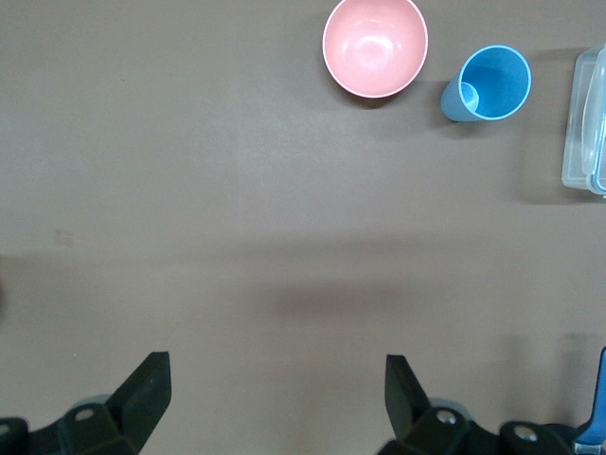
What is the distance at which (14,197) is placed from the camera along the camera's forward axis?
22.14 inches

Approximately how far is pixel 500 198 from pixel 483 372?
0.896 feet

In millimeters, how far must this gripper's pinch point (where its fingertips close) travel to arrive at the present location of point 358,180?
407

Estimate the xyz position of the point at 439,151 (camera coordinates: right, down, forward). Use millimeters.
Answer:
(195, -113, 529)

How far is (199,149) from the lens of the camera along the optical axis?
0.541m

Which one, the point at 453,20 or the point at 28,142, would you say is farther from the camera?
the point at 28,142

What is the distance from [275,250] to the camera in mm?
558

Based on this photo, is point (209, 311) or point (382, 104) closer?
point (382, 104)

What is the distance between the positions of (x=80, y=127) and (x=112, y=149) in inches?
2.21

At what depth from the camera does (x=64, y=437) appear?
3.81 inches

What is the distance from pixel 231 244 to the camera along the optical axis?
1.834ft

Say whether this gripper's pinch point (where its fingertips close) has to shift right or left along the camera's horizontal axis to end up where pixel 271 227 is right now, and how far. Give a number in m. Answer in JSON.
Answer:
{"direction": "left", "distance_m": 0.041}

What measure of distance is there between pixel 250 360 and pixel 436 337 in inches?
11.60

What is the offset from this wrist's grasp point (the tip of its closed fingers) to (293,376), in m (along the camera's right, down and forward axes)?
(-0.009, 0.177, 0.422)

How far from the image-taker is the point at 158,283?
0.573 m

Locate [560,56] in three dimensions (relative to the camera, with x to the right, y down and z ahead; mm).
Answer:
(354, -240, 505)

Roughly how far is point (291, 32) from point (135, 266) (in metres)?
0.420

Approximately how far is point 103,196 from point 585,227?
2.377ft

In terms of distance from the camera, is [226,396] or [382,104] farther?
[226,396]

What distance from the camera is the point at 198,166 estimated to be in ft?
1.788

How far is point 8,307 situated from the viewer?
588mm

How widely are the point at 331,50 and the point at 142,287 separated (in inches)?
17.69

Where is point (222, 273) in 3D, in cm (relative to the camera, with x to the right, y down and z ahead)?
(-12.9, 6.9, 56.6)

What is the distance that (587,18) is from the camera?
0.498 metres

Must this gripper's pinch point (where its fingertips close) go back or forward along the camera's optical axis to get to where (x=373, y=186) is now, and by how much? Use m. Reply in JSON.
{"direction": "forward", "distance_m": 0.376}
